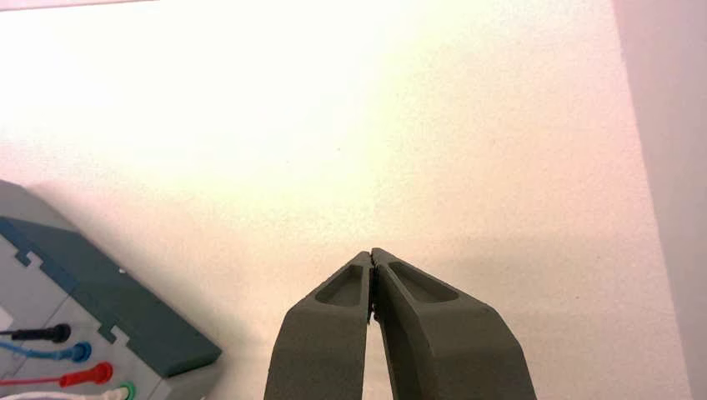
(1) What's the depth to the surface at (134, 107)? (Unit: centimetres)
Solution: It's about 41.1 centimetres away.
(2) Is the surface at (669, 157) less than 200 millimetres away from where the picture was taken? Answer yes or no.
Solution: no
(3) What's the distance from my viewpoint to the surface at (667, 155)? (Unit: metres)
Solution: Approximately 0.316 metres.
